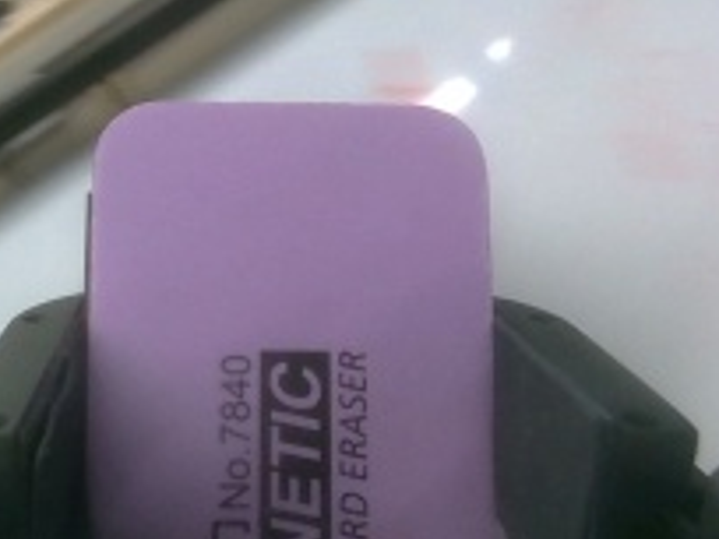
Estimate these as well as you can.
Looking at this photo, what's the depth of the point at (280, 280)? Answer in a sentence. The point at (280, 280) lies at roughly 0.088m from the camera.
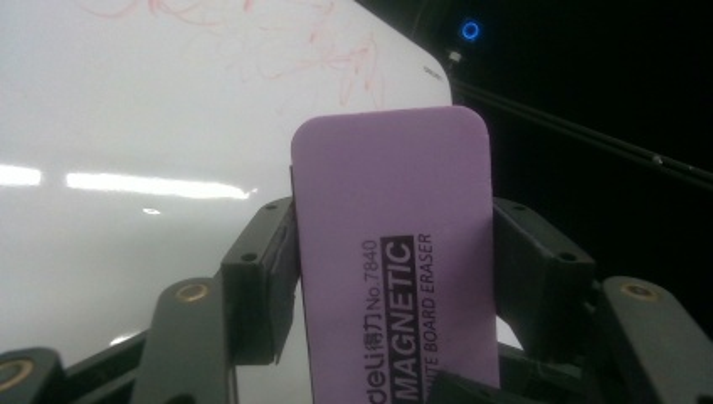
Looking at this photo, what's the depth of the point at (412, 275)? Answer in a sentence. The point at (412, 275) lies at roughly 0.086m from the camera.
